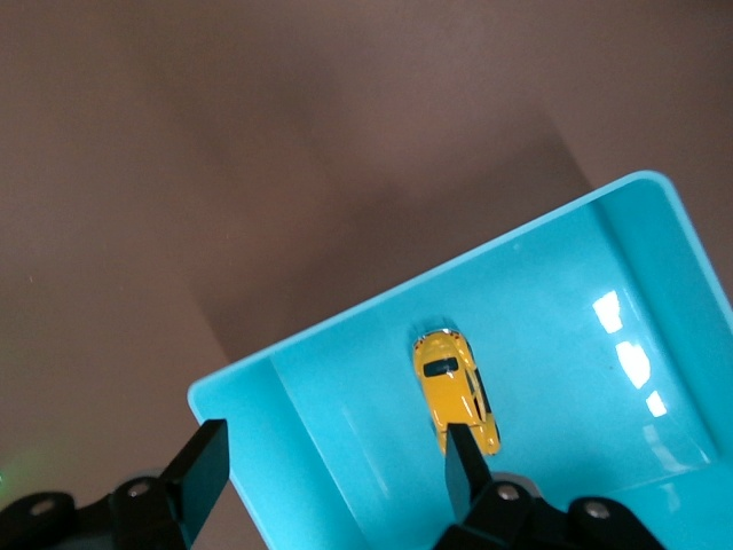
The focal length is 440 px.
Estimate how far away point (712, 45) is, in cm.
28.5
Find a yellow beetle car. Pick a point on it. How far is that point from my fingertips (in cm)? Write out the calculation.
Where the fingertips would meet: pixel (340, 438), depth ≈ 16.4 cm
Yellow beetle car: pixel (447, 371), depth ≈ 32.8 cm
Ahead = object depth - fingertip depth = 32.8 - 16.4 = 16.4 cm
Right of the fingertips ≈ 6.9 cm
Down from the fingertips ≈ 1.1 cm
Straight-line distance = √(ahead² + right² + down²) = √(16.4² + 6.9² + 1.1²) = 17.8 cm
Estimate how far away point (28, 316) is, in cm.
46.1
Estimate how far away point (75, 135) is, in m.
0.409
